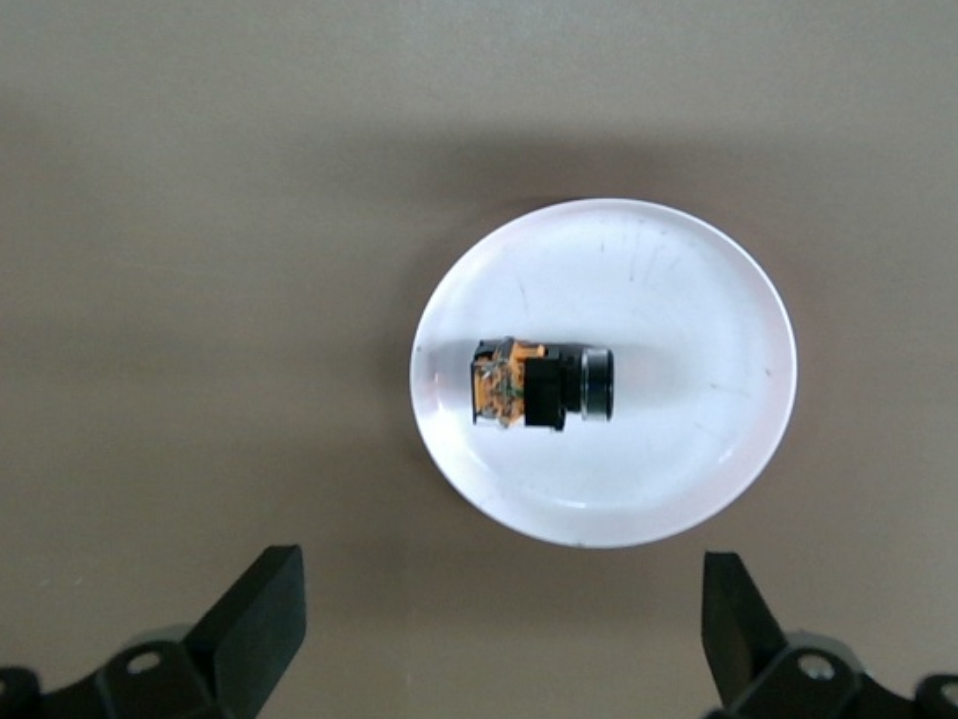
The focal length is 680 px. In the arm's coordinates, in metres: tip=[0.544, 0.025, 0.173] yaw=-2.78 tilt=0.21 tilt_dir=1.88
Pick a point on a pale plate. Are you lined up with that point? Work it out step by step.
Pale plate: at (630, 276)
Going straight down, the gripper lands at: (532, 321)
Error right in the image: about 0.048 m
Error up in the image: about 0.022 m
Image right, in the arm's axes = (cos(yaw), sin(yaw)) = (cos(-2.78), sin(-2.78)) = (-0.935, -0.354)
Image up, in the arm's axes = (-sin(yaw), cos(yaw)) = (0.354, -0.935)
Move = error right * image right + error up * image up = 0.048 * (-0.935, -0.354) + 0.022 * (0.354, -0.935) = (-0.037, -0.038) m
Target = tip + move = (0.544, 0.025) + (-0.037, -0.038) = (0.507, -0.013) m
Length of the move = sqrt((-0.037)^2 + (-0.038)^2) = 0.053 m
Lined up (within 0.02 m)? 0.053 >= 0.02, so no
